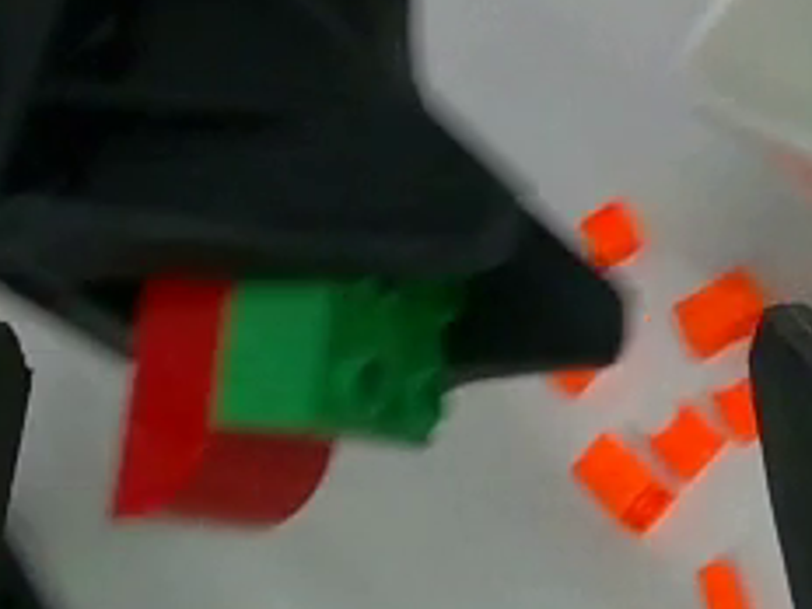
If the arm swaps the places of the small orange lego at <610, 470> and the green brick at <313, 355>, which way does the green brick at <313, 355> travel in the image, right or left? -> right
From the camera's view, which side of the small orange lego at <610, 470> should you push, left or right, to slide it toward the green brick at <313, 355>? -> right
